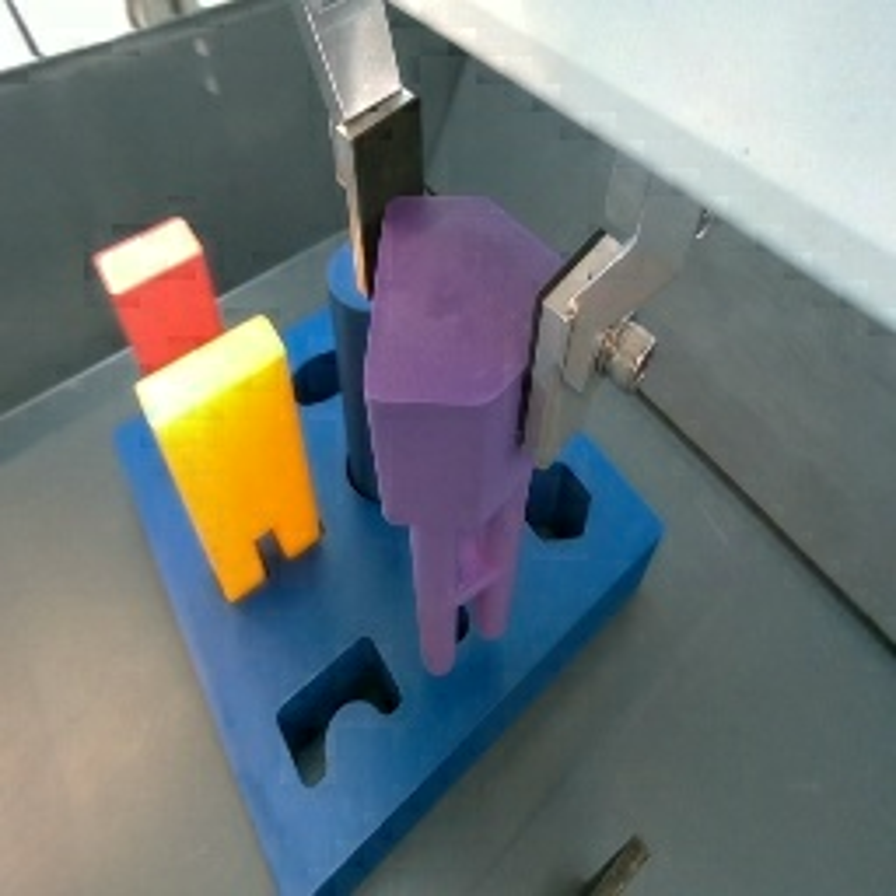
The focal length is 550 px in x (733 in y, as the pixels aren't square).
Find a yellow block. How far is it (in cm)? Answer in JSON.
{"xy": [225, 425], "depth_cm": 21.3}
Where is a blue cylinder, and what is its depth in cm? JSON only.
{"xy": [351, 309], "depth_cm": 22.8}
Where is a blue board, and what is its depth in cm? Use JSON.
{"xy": [330, 631], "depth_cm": 26.5}
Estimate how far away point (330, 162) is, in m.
0.475
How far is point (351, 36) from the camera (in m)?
0.123
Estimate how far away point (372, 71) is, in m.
0.130
